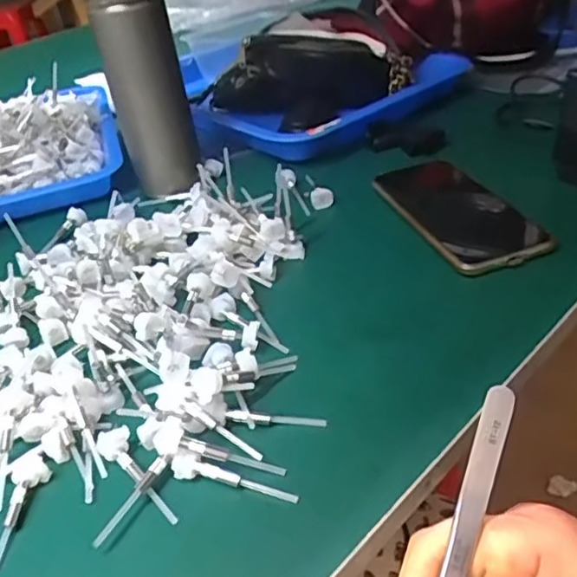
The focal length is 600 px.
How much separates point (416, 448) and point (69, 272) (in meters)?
0.294

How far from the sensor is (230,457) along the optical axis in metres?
0.315

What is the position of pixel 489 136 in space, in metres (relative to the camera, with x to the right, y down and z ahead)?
(0.193, -0.146, 0.582)

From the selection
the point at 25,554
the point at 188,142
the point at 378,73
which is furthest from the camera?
the point at 378,73

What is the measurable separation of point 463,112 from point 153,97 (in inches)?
12.24

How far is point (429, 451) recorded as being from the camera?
310 mm

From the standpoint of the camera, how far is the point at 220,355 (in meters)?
0.373

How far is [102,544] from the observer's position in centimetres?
29.2

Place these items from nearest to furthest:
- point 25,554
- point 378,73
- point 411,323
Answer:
1. point 25,554
2. point 411,323
3. point 378,73

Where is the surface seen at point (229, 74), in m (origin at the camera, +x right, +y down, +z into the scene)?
(-0.066, -0.238, 0.672)

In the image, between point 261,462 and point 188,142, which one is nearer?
point 261,462

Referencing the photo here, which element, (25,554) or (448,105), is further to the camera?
(448,105)

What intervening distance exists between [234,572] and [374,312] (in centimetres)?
19.9

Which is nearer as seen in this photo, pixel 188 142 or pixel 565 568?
pixel 565 568

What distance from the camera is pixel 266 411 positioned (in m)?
0.344

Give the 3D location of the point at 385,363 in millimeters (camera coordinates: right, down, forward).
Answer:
(59, 46, 372)

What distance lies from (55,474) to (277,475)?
126mm

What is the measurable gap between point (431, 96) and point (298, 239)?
27.9 centimetres

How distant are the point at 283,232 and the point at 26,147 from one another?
322 mm

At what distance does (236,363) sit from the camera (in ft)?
1.174

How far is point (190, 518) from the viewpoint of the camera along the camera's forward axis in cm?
29.9

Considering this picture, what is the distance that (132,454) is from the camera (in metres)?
0.335

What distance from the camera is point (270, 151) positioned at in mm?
607
